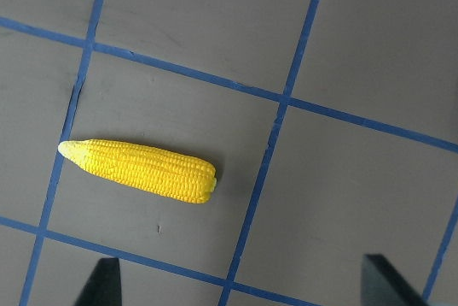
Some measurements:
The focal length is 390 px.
what's the side-to-side gap from the fingers to the corn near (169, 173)
(in metres)
left by 0.054
If we only count the gripper's forward direction, how far is the corn from the fingertips (metres)?
0.270
